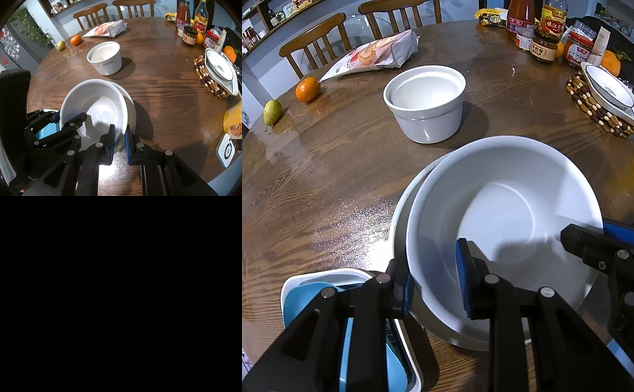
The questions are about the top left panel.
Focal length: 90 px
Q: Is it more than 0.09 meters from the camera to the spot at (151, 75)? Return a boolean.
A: True
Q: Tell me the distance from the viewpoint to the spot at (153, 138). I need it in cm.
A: 16.3 centimeters
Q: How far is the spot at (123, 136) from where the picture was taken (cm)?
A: 10.6 centimeters
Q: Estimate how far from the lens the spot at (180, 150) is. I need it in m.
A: 0.140 meters
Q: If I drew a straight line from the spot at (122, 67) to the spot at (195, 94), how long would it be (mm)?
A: 206 millimeters
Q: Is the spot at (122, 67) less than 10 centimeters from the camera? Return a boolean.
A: False
